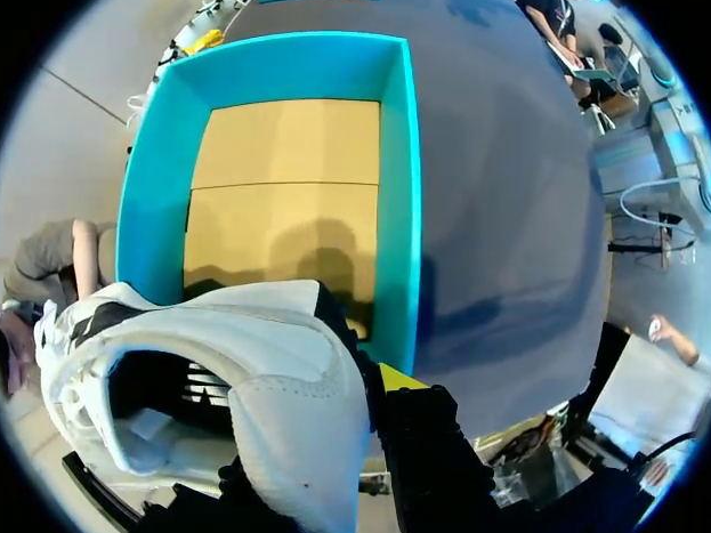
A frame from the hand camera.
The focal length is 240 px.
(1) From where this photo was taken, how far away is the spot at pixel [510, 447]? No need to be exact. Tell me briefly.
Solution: Depth: 1173 mm.
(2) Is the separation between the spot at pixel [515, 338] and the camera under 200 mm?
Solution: no
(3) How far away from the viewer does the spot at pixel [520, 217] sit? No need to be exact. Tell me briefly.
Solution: Maybe 341 mm.
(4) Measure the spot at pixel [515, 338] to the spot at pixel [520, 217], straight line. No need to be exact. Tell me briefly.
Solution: It's about 213 mm.
